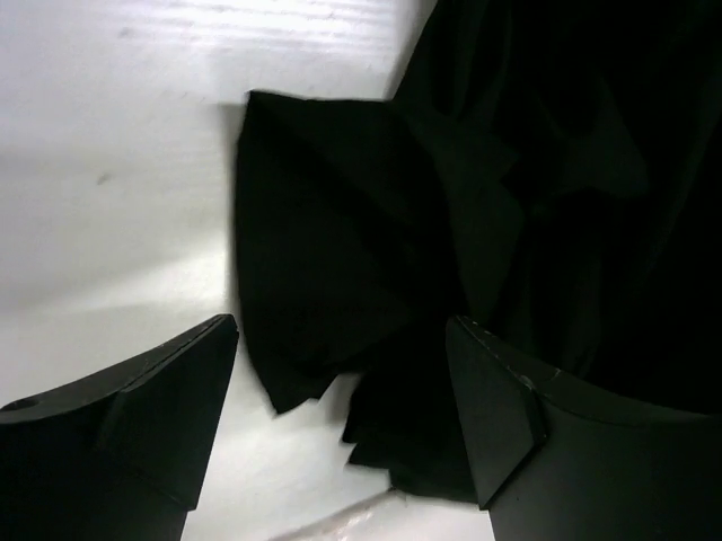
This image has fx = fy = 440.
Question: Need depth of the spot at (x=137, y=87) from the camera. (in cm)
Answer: 15.0 cm

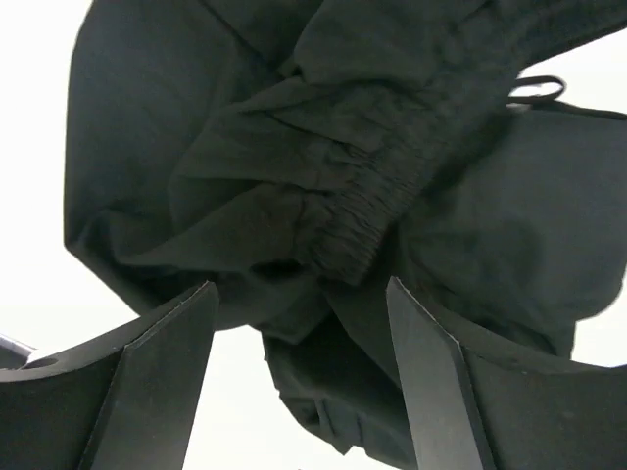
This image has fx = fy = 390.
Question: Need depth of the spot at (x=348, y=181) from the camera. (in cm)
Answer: 18.5 cm

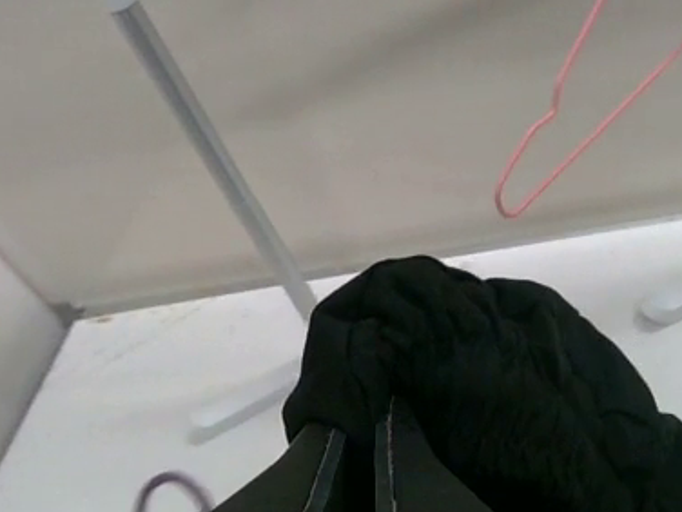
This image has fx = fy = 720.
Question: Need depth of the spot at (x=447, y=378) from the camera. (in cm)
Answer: 14.0 cm

